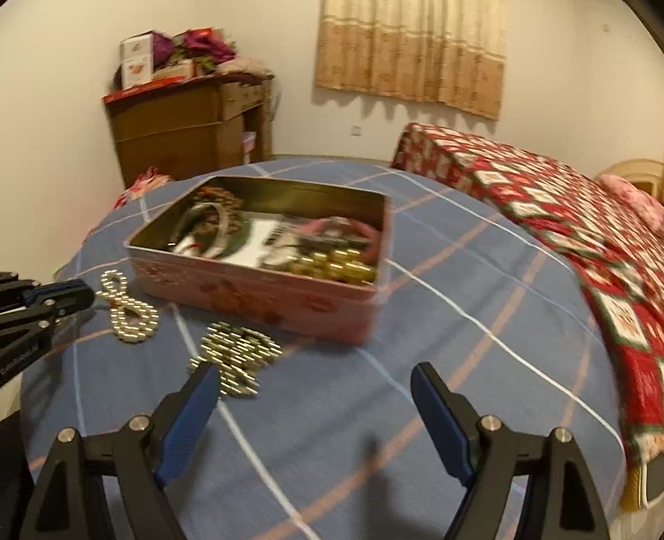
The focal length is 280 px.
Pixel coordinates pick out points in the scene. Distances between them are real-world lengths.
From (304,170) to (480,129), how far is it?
2314 mm

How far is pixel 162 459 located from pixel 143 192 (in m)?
1.198

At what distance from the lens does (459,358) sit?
0.176 metres

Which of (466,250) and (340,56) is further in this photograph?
(340,56)

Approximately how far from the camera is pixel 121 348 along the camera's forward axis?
0.504 feet

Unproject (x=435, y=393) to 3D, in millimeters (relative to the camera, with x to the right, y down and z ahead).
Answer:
(37, 42, 88)

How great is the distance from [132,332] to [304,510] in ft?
0.544

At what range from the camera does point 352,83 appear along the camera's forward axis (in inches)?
70.81

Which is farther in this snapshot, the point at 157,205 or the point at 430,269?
the point at 157,205

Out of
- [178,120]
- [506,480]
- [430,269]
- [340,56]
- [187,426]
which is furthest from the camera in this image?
[340,56]

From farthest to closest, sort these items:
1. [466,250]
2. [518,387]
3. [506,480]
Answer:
1. [466,250]
2. [518,387]
3. [506,480]

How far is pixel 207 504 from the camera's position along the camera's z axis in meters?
0.090

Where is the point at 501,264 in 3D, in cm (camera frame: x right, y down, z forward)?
(18.5, -0.9, 26.8)

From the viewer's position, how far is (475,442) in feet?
0.204

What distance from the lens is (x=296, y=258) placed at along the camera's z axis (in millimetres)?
221

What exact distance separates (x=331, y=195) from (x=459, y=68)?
2.238m

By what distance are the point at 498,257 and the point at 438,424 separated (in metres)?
0.256

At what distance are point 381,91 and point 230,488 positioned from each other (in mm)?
2294

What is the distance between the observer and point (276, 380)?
156 millimetres

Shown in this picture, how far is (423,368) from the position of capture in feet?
0.339

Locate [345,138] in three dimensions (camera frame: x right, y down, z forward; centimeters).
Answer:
(12.4, -108.0, 215.2)

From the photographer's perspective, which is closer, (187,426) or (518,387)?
(187,426)

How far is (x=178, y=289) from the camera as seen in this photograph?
0.612ft
